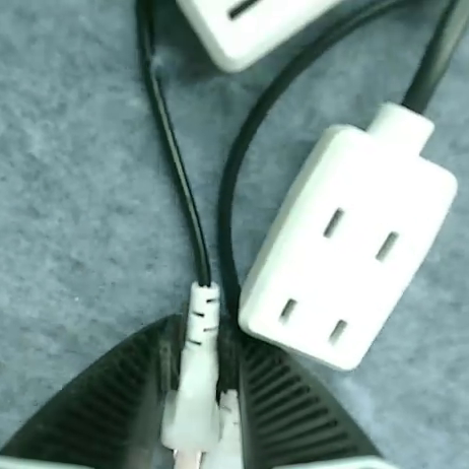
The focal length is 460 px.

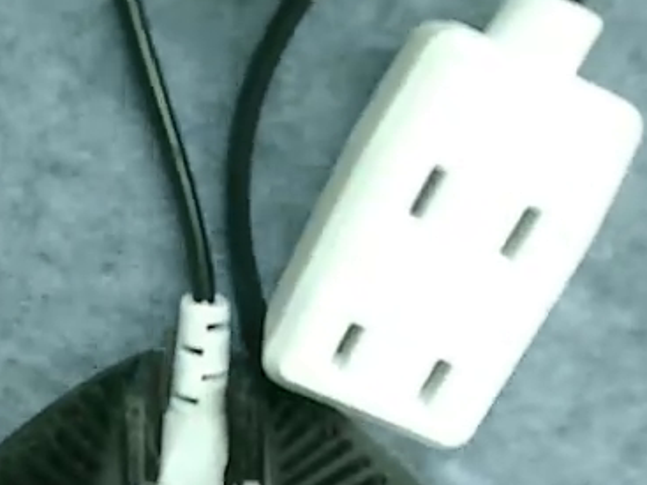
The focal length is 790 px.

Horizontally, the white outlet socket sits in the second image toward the right.
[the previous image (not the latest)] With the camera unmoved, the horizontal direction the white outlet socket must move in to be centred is left.
